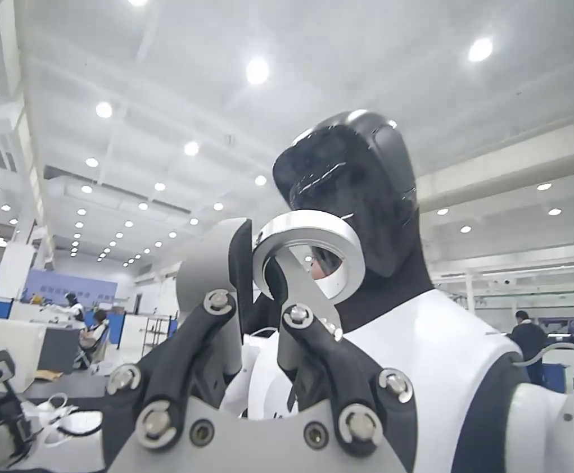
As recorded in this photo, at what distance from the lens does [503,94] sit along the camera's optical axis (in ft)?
18.057

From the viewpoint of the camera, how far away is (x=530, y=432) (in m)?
0.206

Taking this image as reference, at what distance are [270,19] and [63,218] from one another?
7925mm

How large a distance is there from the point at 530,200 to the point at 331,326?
922.2 centimetres

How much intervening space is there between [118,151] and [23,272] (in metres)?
4.258

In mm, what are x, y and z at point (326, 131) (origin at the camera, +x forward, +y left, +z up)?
(322, -46, 122)

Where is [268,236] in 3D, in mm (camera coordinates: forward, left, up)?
(133, 9, 0)

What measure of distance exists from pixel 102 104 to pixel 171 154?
6.225 ft

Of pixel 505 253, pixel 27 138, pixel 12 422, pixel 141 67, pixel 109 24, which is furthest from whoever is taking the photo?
pixel 505 253

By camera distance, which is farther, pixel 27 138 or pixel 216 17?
pixel 27 138

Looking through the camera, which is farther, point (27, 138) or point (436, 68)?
point (27, 138)

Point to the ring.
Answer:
(351, 261)

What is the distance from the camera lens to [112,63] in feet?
16.438

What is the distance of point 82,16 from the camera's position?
13.993ft

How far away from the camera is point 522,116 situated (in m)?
5.874

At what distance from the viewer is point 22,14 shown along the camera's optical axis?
13.326 feet

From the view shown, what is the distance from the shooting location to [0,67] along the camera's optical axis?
4.267 metres

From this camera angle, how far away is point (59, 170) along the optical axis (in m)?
7.481
